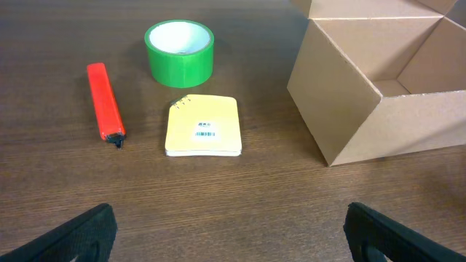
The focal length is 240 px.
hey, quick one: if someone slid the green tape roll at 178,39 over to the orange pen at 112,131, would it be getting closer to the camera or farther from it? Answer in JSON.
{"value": "closer"}
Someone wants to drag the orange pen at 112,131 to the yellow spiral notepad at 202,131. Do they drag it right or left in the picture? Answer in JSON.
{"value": "right"}
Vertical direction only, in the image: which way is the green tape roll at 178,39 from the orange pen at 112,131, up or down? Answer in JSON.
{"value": "up"}
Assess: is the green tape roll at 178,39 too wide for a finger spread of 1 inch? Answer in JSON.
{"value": true}
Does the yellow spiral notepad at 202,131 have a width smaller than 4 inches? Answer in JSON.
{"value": true}
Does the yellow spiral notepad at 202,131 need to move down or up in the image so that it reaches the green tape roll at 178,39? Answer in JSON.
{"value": "up"}
